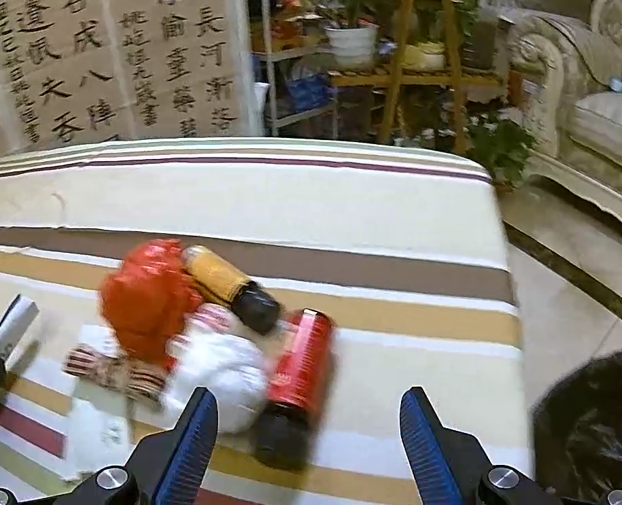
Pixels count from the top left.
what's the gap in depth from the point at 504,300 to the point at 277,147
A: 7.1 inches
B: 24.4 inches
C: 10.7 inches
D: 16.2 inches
A
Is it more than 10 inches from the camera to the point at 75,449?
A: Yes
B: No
B
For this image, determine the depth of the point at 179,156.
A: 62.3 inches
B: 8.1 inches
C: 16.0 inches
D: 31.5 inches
C
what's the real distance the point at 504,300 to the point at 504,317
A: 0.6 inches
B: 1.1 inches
A
